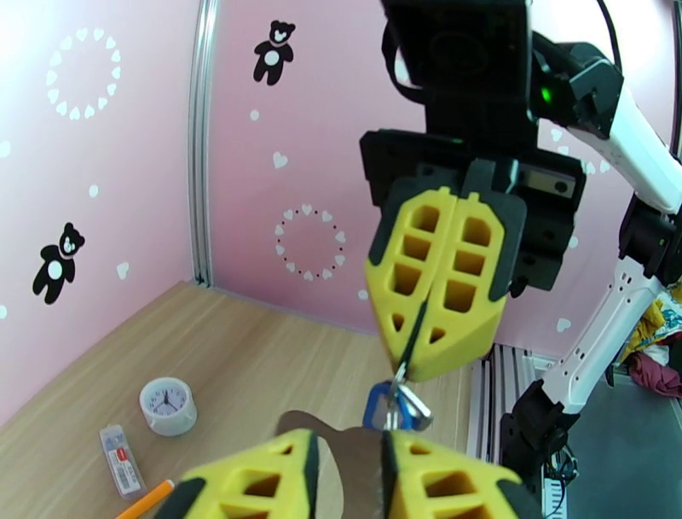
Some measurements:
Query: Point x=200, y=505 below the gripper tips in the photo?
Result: Yes.
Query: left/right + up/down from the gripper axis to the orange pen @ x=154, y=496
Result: Left 9.7 inches; down 12.5 inches.
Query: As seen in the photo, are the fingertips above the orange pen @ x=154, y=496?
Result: Yes.
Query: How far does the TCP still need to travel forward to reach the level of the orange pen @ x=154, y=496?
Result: 3.7 inches.
